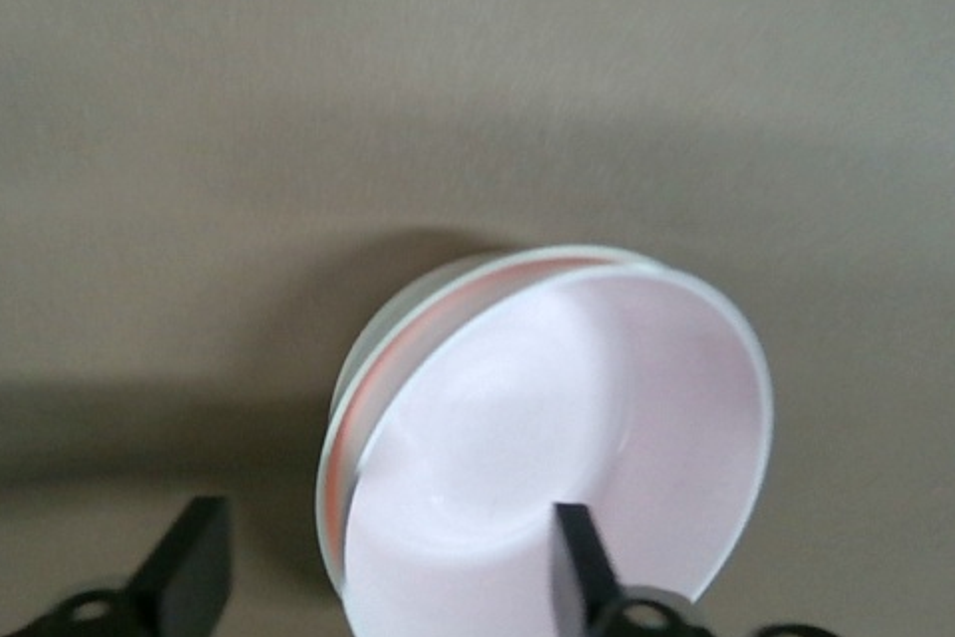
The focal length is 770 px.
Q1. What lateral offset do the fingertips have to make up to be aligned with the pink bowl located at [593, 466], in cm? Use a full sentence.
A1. For the fingers to line up with the pink bowl located at [593, 466], the hand should shift 5.6 centimetres to the right.

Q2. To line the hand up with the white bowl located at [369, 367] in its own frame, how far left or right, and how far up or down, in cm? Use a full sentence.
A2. It's 0.5 centimetres to the left and 4.0 centimetres up in the gripper's frame.

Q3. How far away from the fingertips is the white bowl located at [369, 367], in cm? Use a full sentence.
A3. The gap from the gripper tips to the white bowl located at [369, 367] is around 4.3 centimetres.

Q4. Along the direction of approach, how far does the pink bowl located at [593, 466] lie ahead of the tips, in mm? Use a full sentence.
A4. The approach-axis offset between the TCP and the pink bowl located at [593, 466] is 60 millimetres.

